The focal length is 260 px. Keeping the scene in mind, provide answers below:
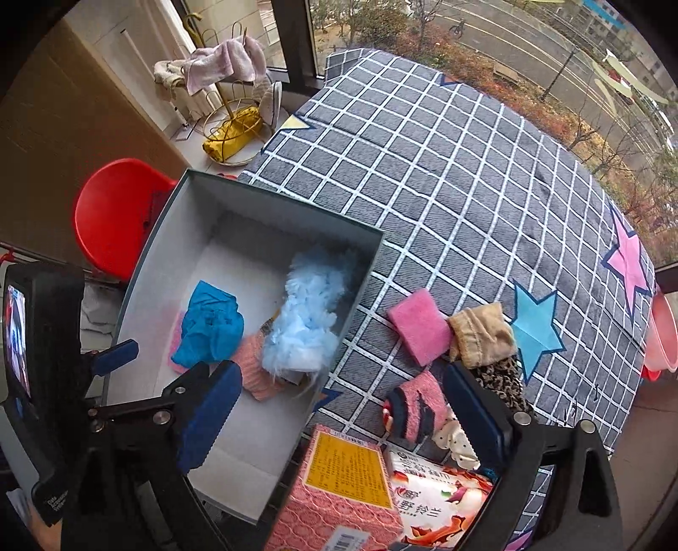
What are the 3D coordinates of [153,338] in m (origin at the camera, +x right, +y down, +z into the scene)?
(-0.223, 0.058, 0.246)

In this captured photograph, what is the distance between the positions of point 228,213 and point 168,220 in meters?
0.094

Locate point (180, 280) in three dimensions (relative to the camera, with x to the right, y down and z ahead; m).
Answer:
(-0.193, -0.010, 0.270)

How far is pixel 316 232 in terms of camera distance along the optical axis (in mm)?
247

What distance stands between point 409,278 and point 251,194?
18.7 centimetres

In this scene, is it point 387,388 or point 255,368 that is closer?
point 255,368

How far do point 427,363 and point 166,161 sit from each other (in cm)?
100.0

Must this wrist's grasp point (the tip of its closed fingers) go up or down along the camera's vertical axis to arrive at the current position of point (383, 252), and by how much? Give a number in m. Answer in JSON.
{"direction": "up", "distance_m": 0.077}

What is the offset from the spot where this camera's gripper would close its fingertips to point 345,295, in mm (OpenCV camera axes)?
(2, -31, 96)

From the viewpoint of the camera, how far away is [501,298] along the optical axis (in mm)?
276

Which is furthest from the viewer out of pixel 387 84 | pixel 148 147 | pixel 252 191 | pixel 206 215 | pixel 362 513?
pixel 148 147

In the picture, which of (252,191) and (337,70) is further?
(337,70)

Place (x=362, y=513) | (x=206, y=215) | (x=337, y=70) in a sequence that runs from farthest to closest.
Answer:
(x=337, y=70)
(x=206, y=215)
(x=362, y=513)

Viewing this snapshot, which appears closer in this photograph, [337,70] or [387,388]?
[387,388]

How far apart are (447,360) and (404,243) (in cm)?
14.2

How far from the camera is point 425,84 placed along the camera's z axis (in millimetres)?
326

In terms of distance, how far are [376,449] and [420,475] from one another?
0.059 metres

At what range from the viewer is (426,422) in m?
0.217

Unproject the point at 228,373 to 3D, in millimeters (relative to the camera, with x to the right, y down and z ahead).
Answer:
(-45, 33, 93)

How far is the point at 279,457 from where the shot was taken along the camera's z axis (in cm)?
25.3

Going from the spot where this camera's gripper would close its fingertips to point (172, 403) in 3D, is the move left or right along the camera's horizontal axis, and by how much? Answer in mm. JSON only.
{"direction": "left", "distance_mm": 58}

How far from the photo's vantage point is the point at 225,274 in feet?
0.948

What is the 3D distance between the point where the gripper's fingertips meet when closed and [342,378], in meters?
0.151

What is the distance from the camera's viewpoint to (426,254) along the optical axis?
28.7cm

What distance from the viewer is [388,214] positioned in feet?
0.978

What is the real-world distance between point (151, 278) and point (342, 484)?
258 mm

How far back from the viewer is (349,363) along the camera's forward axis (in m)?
0.269
